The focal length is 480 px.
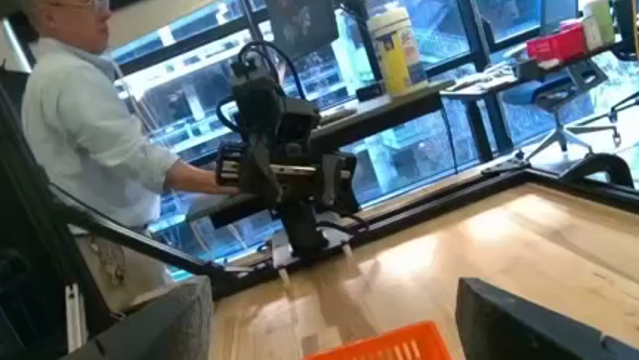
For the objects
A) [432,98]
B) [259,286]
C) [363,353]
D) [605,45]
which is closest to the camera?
[363,353]

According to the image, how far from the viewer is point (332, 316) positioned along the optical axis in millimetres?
570

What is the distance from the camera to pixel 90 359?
0.211 feet

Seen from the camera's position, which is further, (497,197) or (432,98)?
(432,98)

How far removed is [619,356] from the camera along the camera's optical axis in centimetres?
6.9

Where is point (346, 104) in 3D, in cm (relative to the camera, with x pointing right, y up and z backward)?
(7.3, 20.7, -135.1)

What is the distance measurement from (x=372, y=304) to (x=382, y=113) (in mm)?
690

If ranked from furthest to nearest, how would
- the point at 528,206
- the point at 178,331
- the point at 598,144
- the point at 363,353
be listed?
the point at 598,144, the point at 528,206, the point at 363,353, the point at 178,331

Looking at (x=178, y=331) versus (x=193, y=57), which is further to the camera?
(x=193, y=57)

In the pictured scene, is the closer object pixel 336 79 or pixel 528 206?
pixel 528 206

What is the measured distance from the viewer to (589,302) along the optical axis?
0.427m

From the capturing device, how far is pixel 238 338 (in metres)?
0.597

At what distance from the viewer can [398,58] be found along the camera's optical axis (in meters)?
1.183

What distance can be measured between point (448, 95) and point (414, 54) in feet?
4.084

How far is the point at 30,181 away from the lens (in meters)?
0.628

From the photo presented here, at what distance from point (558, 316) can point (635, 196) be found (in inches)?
22.82

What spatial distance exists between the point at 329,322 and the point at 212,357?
0.153 m

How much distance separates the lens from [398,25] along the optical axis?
116.4 cm

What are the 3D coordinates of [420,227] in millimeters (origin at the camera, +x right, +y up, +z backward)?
(158, -75, -758)

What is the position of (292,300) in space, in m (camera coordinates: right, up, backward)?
(-0.039, -0.168, -0.659)

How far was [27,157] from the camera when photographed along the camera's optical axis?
626 millimetres

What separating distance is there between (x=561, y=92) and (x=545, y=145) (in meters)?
0.367

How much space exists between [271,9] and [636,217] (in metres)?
1.244
